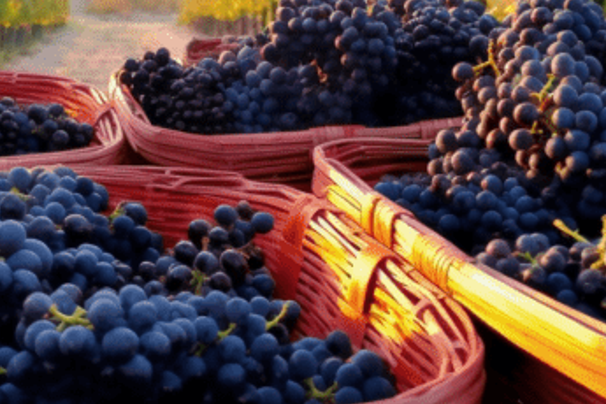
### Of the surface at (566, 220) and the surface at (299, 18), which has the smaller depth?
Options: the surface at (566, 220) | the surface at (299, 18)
the surface at (566, 220)

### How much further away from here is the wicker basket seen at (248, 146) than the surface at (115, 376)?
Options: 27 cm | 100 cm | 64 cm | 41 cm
27 cm

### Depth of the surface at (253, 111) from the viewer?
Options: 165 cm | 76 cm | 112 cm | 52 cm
112 cm

